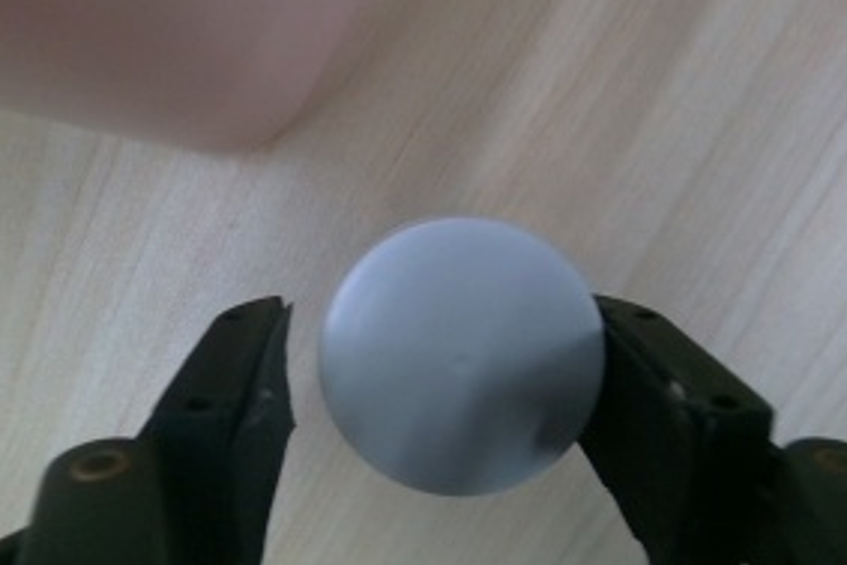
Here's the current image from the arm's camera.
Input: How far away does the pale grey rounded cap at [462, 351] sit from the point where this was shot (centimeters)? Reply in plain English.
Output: From the viewpoint of this photo, the pale grey rounded cap at [462, 351] is 8.9 centimeters away.
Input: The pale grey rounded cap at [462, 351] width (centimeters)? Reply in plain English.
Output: The estimated width of the pale grey rounded cap at [462, 351] is 3.9 centimeters.
